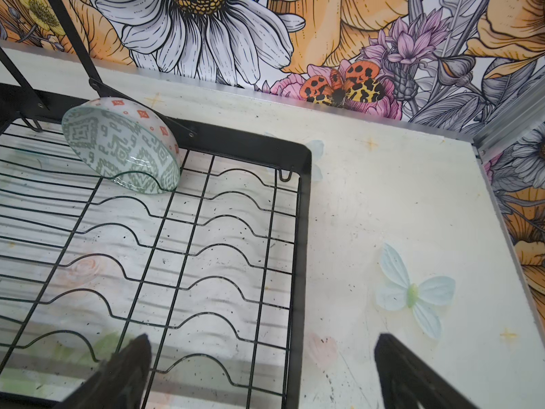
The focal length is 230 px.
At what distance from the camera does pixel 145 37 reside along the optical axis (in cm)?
40.2

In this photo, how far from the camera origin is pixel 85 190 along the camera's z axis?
28.7 cm

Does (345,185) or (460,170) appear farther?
(460,170)

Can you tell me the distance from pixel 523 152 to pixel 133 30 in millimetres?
711

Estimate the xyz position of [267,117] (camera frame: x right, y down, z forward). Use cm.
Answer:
(-1.0, -13.9, 40.6)

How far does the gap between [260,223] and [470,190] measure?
0.363m

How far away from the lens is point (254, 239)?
287 millimetres

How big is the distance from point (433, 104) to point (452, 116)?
5.4 centimetres

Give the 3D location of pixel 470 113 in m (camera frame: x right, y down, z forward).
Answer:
(0.374, -0.159, 0.457)

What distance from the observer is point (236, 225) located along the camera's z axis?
0.290m

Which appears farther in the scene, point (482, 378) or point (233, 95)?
point (233, 95)

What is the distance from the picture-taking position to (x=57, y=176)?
292 millimetres

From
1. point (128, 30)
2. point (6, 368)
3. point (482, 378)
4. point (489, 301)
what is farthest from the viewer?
point (128, 30)

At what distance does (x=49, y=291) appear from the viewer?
229 millimetres

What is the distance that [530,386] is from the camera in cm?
26.5

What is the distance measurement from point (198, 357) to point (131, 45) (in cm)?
48.7

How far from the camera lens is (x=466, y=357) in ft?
0.880
